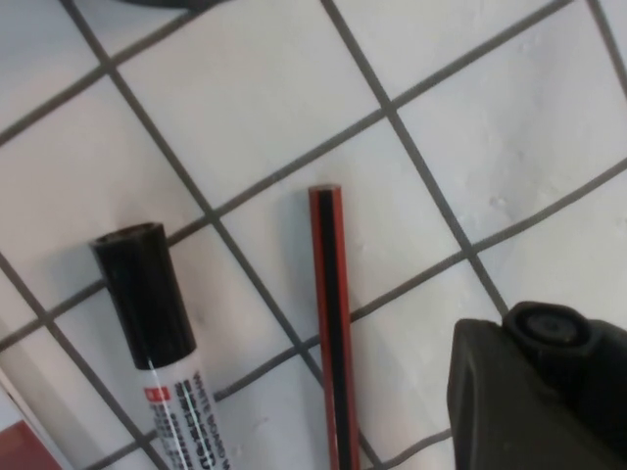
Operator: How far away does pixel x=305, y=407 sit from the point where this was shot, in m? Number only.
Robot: 0.149
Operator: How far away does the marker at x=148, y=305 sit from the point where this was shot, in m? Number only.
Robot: 0.129
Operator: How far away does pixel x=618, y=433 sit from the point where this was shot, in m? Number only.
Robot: 0.093
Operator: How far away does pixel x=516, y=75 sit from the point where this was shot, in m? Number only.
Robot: 0.131
